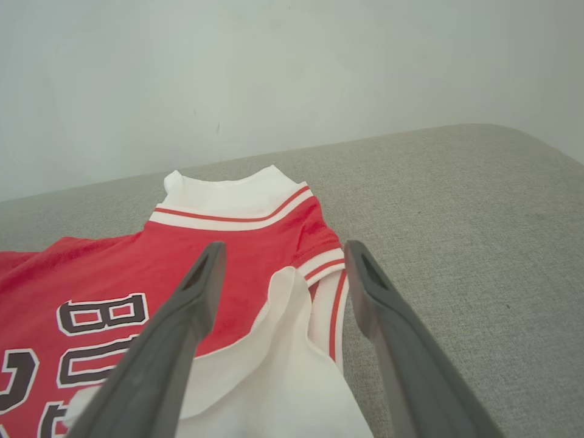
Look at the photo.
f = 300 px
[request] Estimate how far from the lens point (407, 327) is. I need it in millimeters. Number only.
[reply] 71
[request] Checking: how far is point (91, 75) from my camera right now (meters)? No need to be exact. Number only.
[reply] 0.49
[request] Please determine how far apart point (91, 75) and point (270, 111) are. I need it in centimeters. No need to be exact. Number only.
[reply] 30
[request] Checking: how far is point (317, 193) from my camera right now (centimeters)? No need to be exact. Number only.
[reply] 30
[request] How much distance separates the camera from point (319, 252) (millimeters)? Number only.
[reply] 207
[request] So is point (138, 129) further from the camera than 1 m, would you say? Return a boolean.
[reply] false
